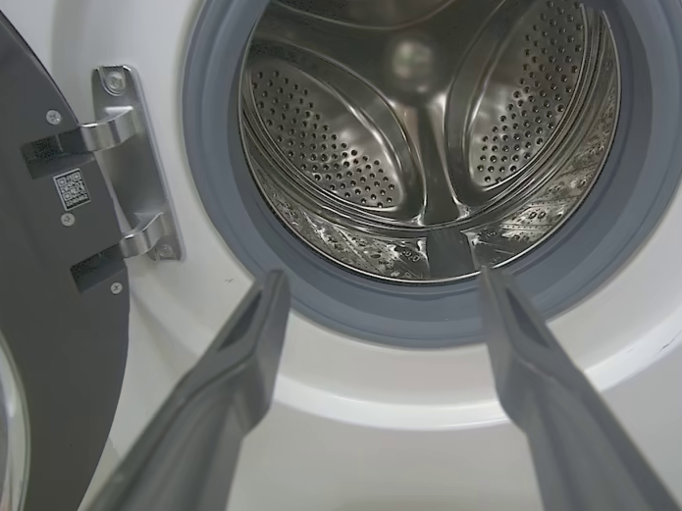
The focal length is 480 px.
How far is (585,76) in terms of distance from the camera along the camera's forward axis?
65.5 cm

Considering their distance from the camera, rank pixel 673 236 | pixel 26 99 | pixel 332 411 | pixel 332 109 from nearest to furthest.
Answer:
pixel 26 99 < pixel 673 236 < pixel 332 411 < pixel 332 109

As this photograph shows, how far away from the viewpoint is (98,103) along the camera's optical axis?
0.33 m

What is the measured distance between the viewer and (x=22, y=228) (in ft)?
0.90

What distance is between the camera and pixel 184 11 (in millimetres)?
299

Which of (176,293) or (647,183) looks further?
(176,293)

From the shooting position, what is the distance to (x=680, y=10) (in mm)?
262

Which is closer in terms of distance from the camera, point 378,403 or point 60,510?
point 60,510

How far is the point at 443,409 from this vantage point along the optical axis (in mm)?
444

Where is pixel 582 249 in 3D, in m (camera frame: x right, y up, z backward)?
(0.194, 0.004, -0.372)

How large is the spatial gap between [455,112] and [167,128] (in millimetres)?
468

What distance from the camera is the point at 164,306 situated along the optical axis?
406 mm

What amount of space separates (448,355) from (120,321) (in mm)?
260

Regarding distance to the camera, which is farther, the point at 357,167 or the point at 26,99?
the point at 357,167

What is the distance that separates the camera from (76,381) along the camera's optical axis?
31.9 centimetres

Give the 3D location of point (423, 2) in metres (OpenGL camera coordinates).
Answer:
(0.105, 0.325, -0.612)

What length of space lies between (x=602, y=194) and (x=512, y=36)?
0.37m

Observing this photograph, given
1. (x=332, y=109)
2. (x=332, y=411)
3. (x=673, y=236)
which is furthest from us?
(x=332, y=109)

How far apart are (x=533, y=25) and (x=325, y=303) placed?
50.1 cm

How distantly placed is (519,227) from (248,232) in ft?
1.48

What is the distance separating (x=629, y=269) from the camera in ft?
1.18

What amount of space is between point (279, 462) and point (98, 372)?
218 mm

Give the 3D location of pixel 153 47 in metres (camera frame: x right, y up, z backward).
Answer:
(-0.116, 0.129, -0.312)
